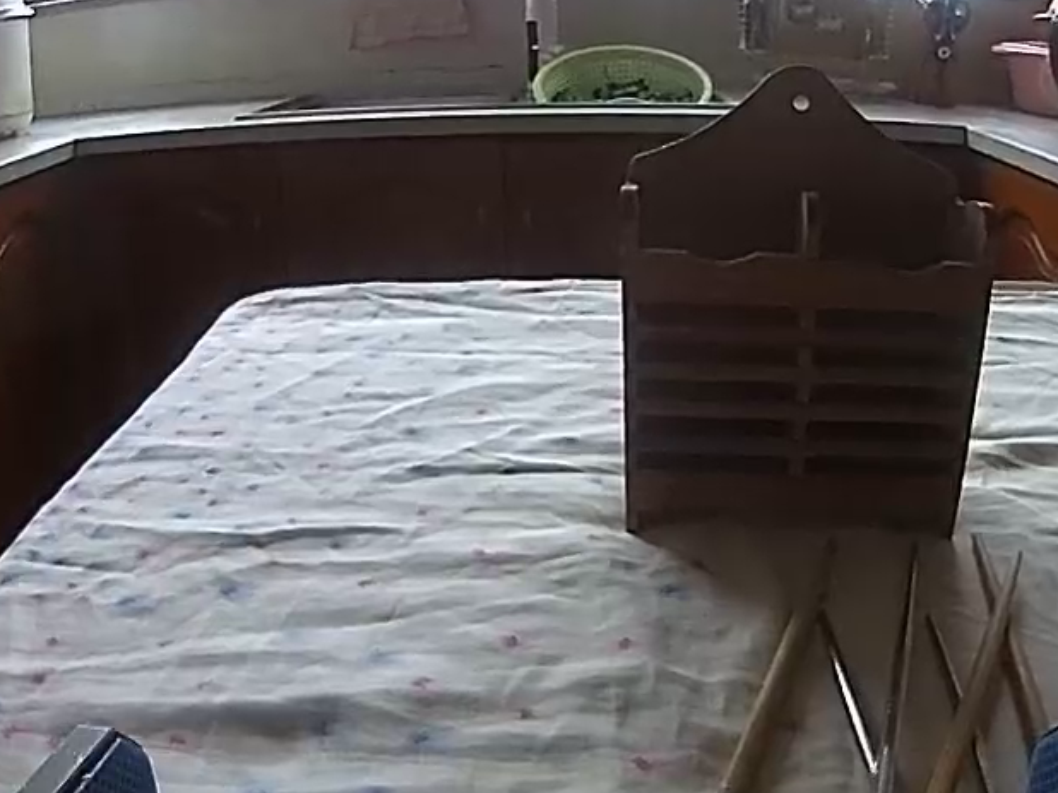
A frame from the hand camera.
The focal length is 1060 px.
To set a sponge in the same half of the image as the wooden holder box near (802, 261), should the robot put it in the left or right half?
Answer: right
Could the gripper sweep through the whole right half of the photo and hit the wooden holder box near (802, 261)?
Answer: yes
